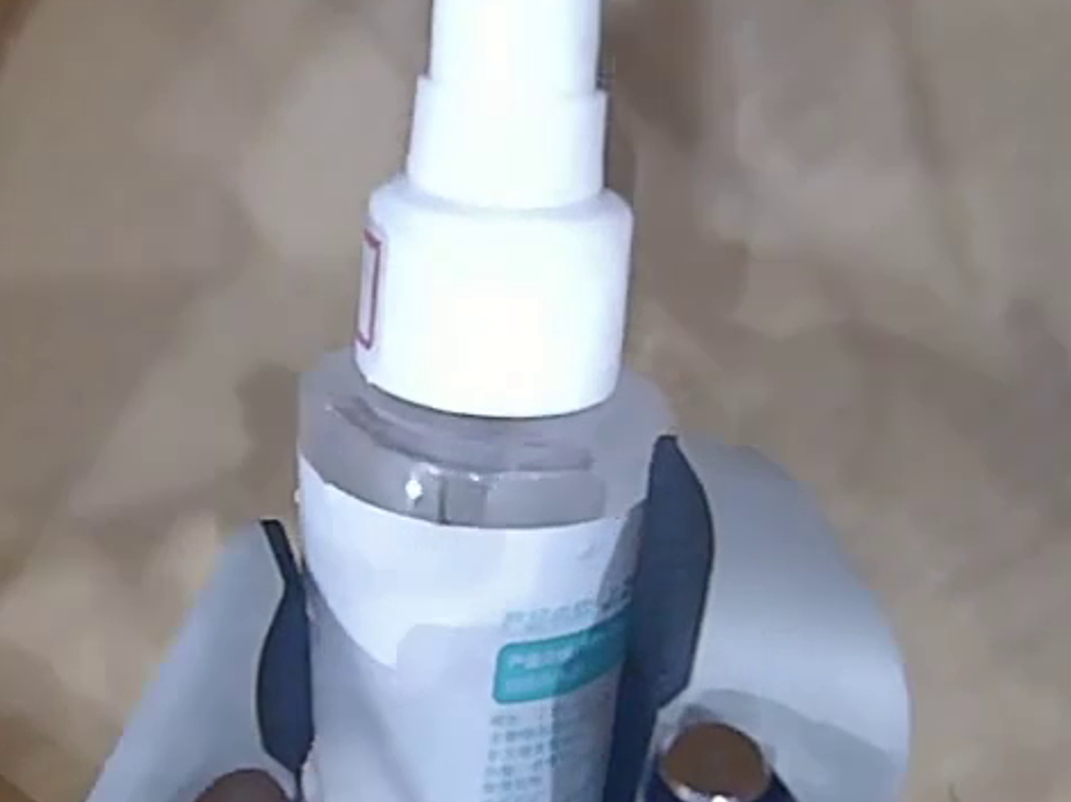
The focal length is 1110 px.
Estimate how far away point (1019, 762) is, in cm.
17.1
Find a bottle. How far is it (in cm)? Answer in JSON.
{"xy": [477, 443], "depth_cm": 9.8}
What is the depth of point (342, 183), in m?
0.152
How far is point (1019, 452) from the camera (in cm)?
15.0
